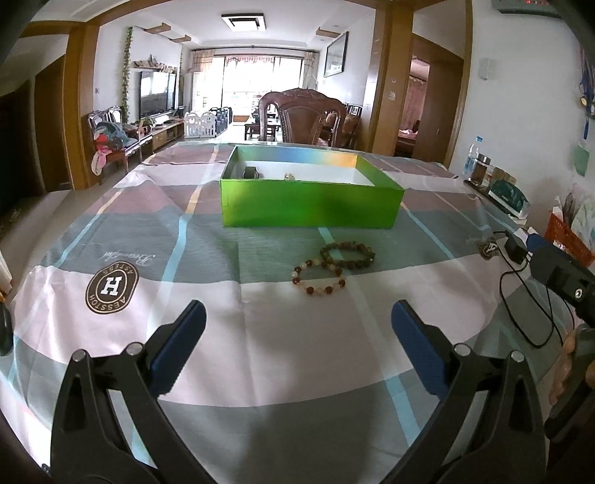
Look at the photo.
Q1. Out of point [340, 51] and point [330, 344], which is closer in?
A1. point [330, 344]

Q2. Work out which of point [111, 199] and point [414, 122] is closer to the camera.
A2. point [111, 199]

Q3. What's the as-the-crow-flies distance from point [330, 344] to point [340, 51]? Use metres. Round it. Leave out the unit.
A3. 4.5

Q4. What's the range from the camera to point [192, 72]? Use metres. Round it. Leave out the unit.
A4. 4.2

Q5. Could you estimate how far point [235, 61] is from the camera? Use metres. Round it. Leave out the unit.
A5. 4.3

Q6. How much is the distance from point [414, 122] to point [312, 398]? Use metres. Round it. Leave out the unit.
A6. 5.6

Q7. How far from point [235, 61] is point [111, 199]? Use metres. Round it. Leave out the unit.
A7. 6.0

